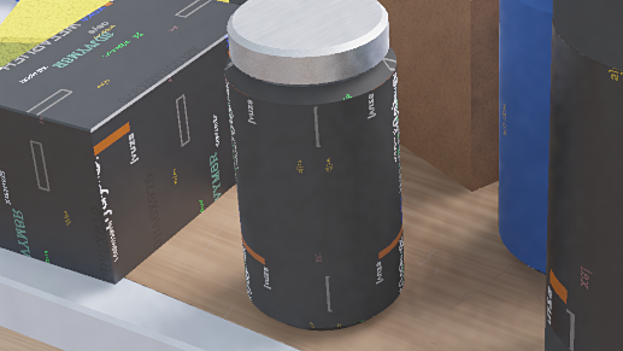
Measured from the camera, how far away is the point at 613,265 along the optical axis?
485 millimetres

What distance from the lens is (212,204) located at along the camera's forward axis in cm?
69.2

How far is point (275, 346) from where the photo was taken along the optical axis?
1.963ft

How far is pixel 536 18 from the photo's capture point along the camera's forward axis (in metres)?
0.56

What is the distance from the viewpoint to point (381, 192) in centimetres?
57.6

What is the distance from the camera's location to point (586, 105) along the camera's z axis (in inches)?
18.33
